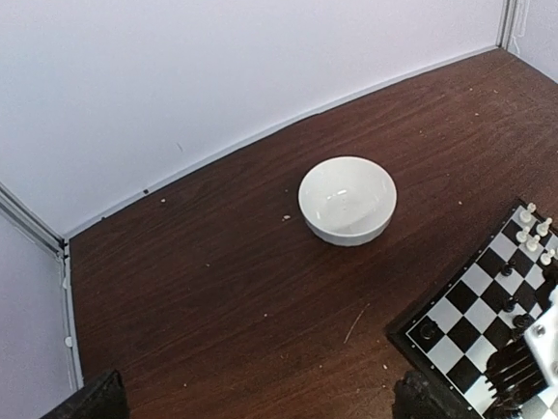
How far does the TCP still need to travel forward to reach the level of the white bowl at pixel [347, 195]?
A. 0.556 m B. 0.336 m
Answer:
B
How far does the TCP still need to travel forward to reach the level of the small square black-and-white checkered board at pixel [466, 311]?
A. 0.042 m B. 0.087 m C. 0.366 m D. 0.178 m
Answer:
D
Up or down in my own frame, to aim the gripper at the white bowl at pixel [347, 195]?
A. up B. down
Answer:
B
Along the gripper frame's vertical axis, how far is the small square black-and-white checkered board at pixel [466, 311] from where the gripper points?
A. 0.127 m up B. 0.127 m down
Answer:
B
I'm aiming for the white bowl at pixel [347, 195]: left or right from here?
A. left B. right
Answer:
B
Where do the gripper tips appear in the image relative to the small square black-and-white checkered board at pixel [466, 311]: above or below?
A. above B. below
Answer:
B
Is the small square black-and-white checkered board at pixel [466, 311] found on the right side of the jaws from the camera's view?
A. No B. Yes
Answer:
B
